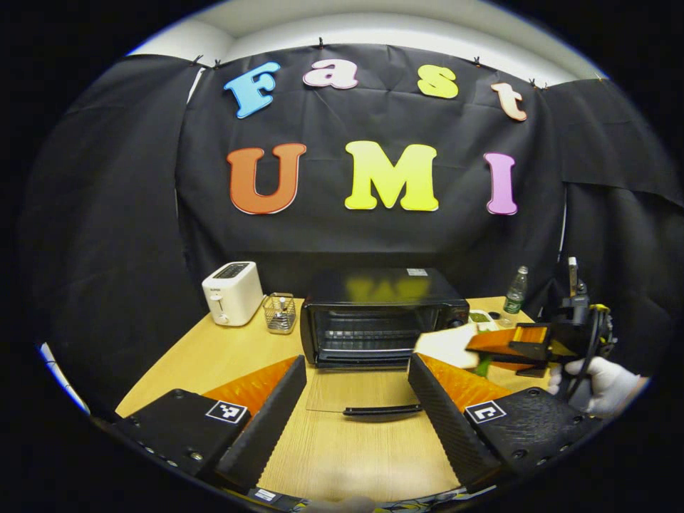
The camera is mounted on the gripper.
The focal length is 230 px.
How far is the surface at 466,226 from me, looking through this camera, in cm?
Around 72.2 centimeters
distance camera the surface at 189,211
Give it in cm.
Around 74.9 centimeters
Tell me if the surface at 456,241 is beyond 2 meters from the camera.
No
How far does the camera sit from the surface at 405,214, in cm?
Around 72.8 centimeters
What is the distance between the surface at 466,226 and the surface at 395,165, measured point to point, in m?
Around 0.353 meters
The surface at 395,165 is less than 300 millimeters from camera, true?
No
